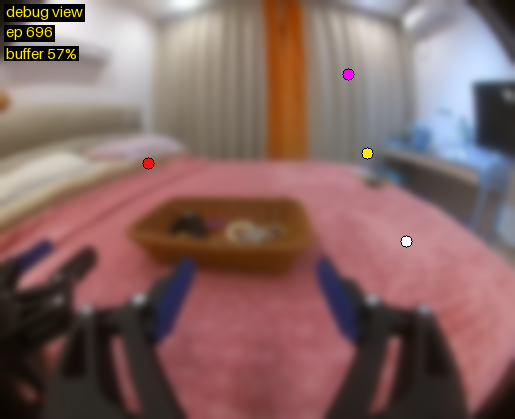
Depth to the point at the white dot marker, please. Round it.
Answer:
0.32 m.
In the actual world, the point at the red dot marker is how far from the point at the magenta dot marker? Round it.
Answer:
2.13 m.
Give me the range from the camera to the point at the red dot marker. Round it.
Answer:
1.00 m.
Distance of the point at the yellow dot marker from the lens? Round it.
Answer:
1.88 m.
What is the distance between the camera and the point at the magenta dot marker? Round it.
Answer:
1.63 m.
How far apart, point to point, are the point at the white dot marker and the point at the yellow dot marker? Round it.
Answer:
1.93 m.
